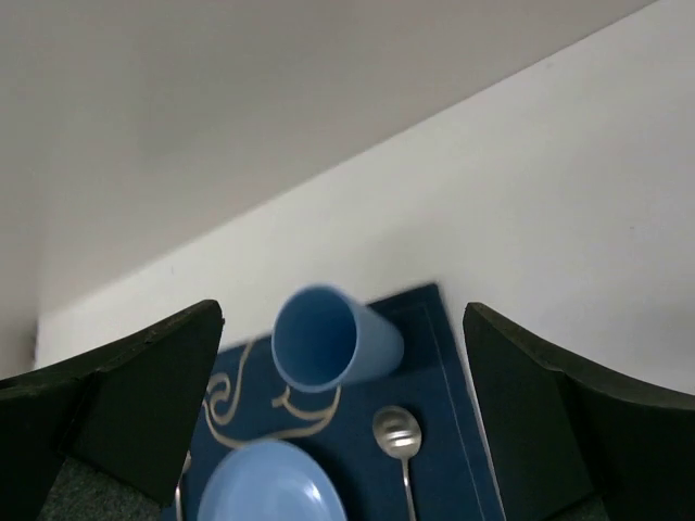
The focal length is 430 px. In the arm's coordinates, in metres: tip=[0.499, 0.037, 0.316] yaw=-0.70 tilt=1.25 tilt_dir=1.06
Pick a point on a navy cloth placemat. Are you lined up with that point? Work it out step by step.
Navy cloth placemat: at (327, 423)
Spot straight below the gripper: (515, 369)
Offset right in the image ≈ -0.201 m
Offset up in the image ≈ -0.052 m
Image right, in the arm's axes = (cos(yaw), sin(yaw)) = (cos(-0.70), sin(-0.70)) = (0.765, -0.644)
Image up, in the arm's axes = (-sin(yaw), cos(yaw)) = (0.644, 0.765)
Move = offset right × image right + offset up × image up = -0.201 × (0.765, -0.644) + (-0.052) × (0.644, 0.765) = (-0.187, 0.090) m
Goal = tip + move = (0.499, 0.037) + (-0.187, 0.090) = (0.312, 0.127) m
Distance to move = √((-0.187)² + 0.090²) = 0.208 m
Lined up (within 0.02 m)? 0.208 ≥ 0.02, so no
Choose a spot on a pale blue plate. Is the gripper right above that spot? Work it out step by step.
Pale blue plate: at (268, 480)
Spot straight below the gripper: (515, 369)
Offset right in the image ≈ -0.275 m
Offset up in the image ≈ -0.113 m
Image right, in the arm's axes = (cos(yaw), sin(yaw)) = (cos(-0.70), sin(-0.70)) = (0.765, -0.644)
Image up, in the arm's axes = (-sin(yaw), cos(yaw)) = (0.644, 0.765)
Move = offset right × image right + offset up × image up = -0.275 × (0.765, -0.644) + (-0.113) × (0.644, 0.765) = (-0.283, 0.091) m
Goal = tip + move = (0.499, 0.037) + (-0.283, 0.091) = (0.216, 0.128) m
Distance to move = √((-0.283)² + 0.091²) = 0.297 m
Lined up (within 0.02 m)? 0.297 ≥ 0.02, so no
